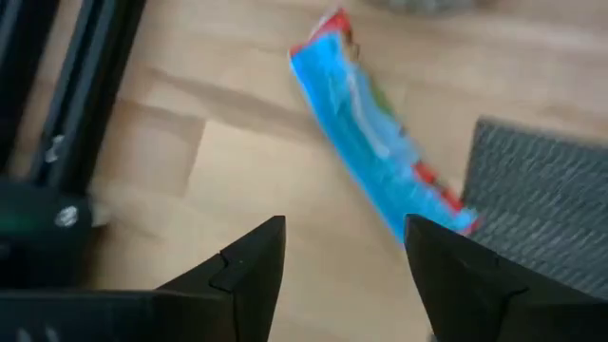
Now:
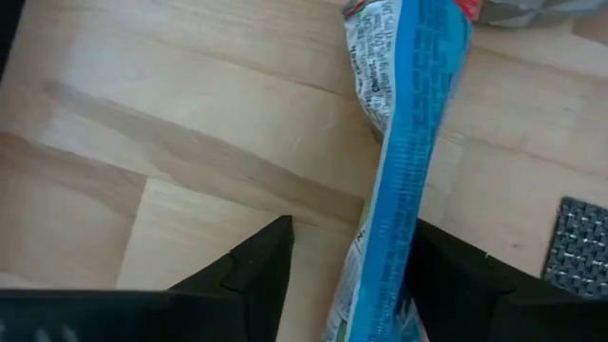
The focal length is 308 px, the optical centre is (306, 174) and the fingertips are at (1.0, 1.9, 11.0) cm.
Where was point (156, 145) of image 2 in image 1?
[212, 101]
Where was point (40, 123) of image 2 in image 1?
[146, 92]
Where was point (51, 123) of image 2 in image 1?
[152, 92]
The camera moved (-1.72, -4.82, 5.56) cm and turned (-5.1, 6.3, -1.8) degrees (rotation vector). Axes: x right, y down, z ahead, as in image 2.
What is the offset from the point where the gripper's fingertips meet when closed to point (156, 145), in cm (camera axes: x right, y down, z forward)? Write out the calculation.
Same point in image 1: (212, 101)
Lens distortion: small
With the camera's turn undone = (212, 101) rotated by (5.1, -6.3, 1.8) degrees = (173, 64)
Disparity in y = 64 - 145 = -81 px
Pixels from centre = 64 - 174 = -110 px
Depth = (focal length * move down - pixels from centre * move ahead) / disparity = (308 * (-4.82) - (-110) * 5.56) / (-81) = (-1484.56 - (-611.6)) / (-81) = -872.96 / (-81) = 10.8 cm
Right of the camera = (x - centre x) * depth / focal length = (156 - 306) * 10.8 / 308 = -5.3 cm
Down from the camera = (y - centre y) * depth / focal length = (145 - 174) * 10.8 / 308 = -1.0 cm
From the fingertips = (right, down, depth) - fingertips = (-5.3, -1.0, 10.8) - (1.0, 1.9, 11.0) = (-6.3, -2.9, -0.2) cm
Between the fingers? no
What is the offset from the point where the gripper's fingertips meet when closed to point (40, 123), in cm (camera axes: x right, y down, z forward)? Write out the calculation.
Same point in image 1: (146, 92)
Lens distortion: small
With the camera's turn undone = (146, 92) rotated by (5.1, -6.3, 1.8) degrees = (98, 49)
Disparity in y = 49 - 123 = -74 px
Pixels from centre = 49 - 174 = -125 px
Depth = (focal length * move down - pixels from centre * move ahead) / disparity = (308 * (-4.82) - (-125) * 5.56) / (-74) = (-1484.56 - (-695)) / (-74) = -789.56 / (-74) = 10.7 cm
Right of the camera ~ -9.4 cm
Down from the camera ~ -1.8 cm
From the fingertips = (right, down, depth) - fingertips = (-9.4, -1.8, 10.7) - (1.0, 1.9, 11.0) = (-10.4, -3.7, -0.3) cm
Between the fingers? no
